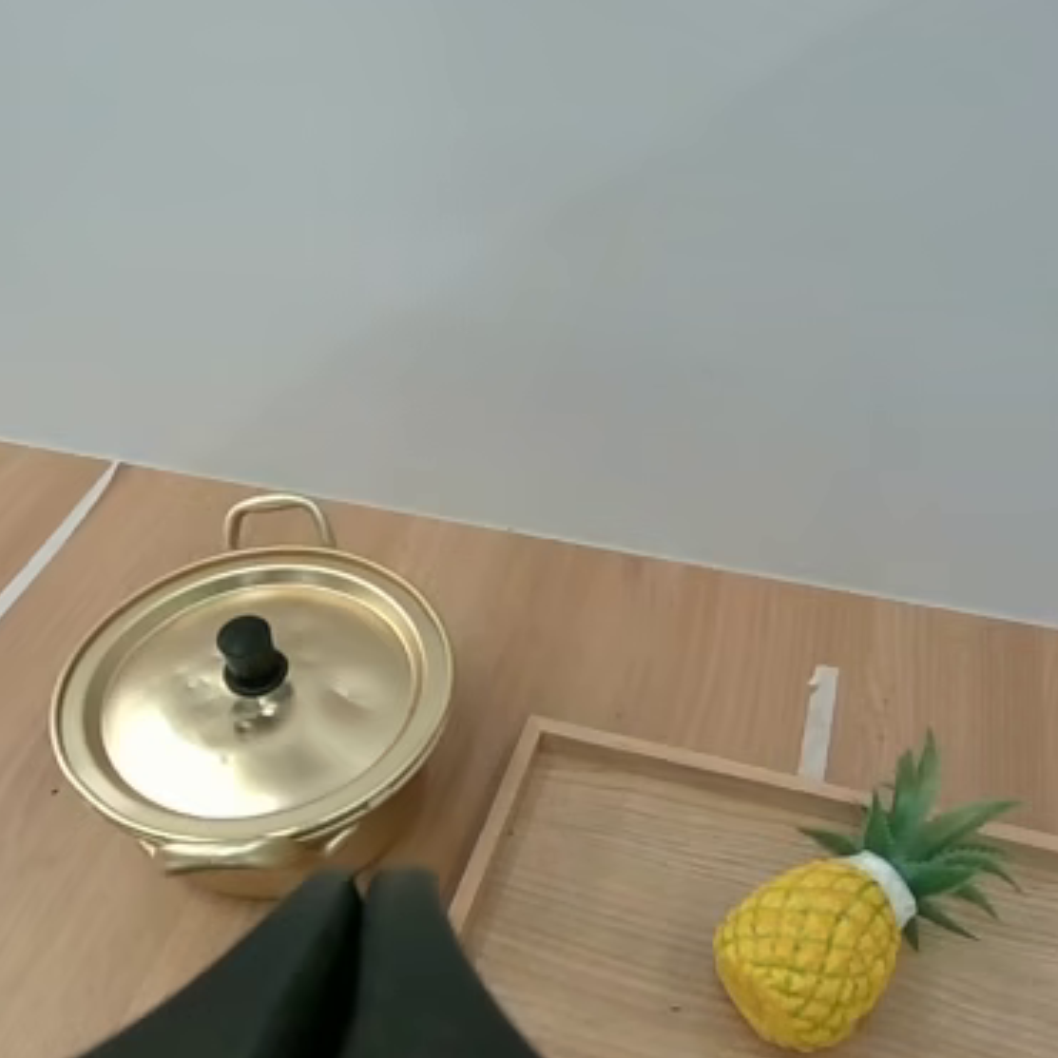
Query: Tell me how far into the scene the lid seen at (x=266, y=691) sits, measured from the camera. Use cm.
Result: The lid seen at (x=266, y=691) sits about 46.4 cm away.
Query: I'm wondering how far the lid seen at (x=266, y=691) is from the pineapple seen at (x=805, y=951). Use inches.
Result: Roughly 9.3 in.
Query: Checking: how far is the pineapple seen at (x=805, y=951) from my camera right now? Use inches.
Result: About 15.0 in from the camera.
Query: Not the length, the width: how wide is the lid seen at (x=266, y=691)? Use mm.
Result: 163 mm wide.
